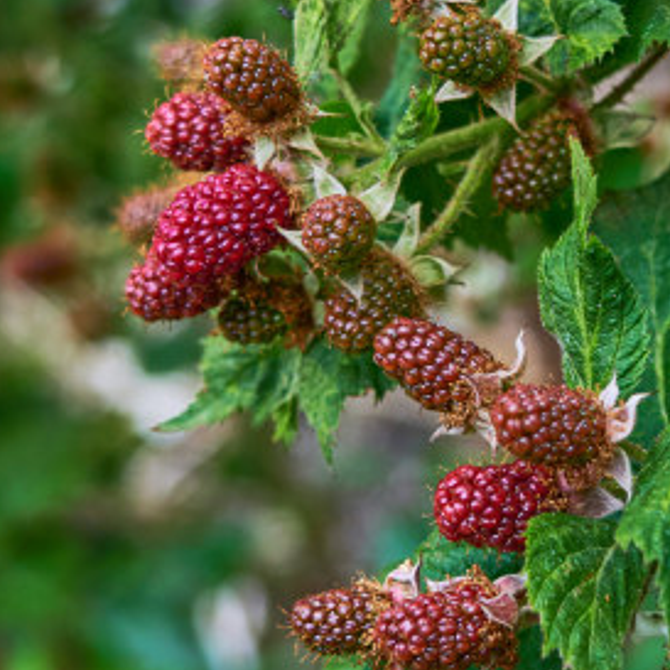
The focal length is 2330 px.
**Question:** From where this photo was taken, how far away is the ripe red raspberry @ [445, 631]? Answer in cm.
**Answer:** 33.5cm

